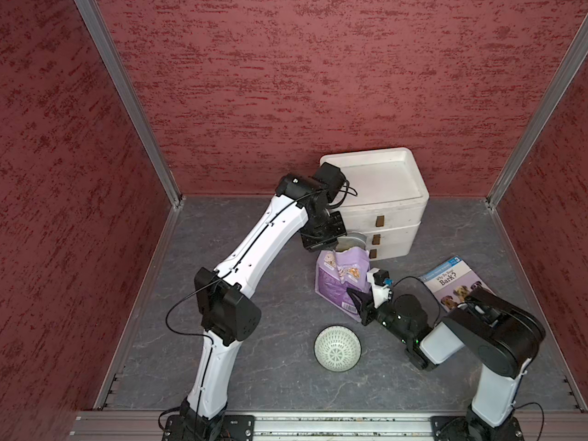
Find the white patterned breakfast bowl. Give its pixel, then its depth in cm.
(337, 348), 87.0 cm
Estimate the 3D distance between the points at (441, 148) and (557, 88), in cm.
33.7
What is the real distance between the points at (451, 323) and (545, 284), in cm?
63.4
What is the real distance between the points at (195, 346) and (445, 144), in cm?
96.9
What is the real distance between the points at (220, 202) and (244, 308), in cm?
77.0
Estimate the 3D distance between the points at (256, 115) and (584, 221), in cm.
94.0
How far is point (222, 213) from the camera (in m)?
1.186
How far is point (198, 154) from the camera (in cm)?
112.7
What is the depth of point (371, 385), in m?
0.824
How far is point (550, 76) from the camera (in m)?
0.917
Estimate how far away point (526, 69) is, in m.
0.903
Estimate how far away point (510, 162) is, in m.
1.123
